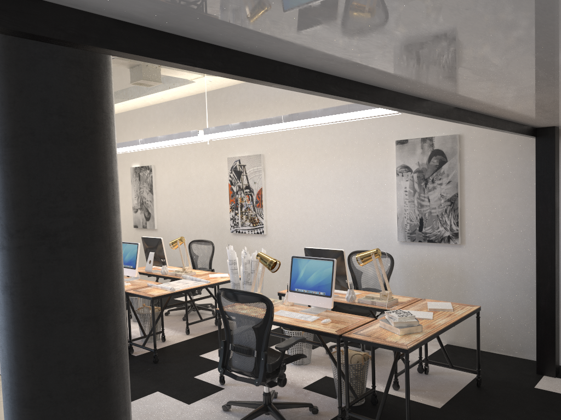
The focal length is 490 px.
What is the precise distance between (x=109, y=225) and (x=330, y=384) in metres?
3.04

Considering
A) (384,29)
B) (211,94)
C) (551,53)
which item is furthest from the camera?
(211,94)

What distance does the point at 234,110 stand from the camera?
7.47m

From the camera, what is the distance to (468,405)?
3.95 metres

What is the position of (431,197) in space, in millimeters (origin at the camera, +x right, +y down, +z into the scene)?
(1691, -227, 5422)

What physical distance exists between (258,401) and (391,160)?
124 inches

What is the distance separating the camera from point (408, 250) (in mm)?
5705

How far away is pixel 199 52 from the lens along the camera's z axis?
1.49 metres

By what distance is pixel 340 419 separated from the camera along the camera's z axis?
364 centimetres

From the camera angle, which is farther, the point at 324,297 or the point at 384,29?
the point at 324,297

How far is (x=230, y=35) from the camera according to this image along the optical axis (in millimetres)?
1454

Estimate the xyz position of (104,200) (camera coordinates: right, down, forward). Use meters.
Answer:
(-0.75, -0.07, 2.07)

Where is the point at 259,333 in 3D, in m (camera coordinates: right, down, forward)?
(-0.15, 0.85, 3.53)

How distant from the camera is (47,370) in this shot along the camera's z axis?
1.95m

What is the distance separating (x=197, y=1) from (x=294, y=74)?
2.28 feet

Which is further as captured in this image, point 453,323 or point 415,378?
point 415,378

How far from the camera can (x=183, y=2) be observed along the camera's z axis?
118cm

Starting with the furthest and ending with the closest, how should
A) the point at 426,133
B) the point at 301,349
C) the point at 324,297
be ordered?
the point at 426,133 → the point at 301,349 → the point at 324,297

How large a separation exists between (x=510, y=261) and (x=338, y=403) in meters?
2.51

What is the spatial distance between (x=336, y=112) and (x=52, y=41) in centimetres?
328

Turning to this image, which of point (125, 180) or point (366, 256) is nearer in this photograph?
point (366, 256)

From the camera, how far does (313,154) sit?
21.4 ft

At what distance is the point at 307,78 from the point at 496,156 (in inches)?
147
